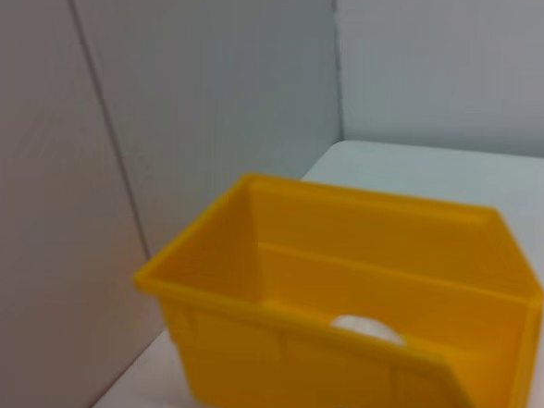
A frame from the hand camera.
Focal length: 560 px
Identify the one closer to the camera: the spot at pixel (135,58) or the spot at pixel (220,344). Reply in plain English. The spot at pixel (220,344) is closer to the camera.
What distance is the spot at pixel (99,45) from the camera at (centimetres)? Reply in plain English. About 36.9 centimeters from the camera.
What's the z-distance of the spot at pixel (69,312) from the camera (centimetres)? Reply in plain English. The camera is 38.0 centimeters from the spot at pixel (69,312).
Say whether the spot at pixel (241,202) is located less than 70 centimeters from the camera that shot this. yes
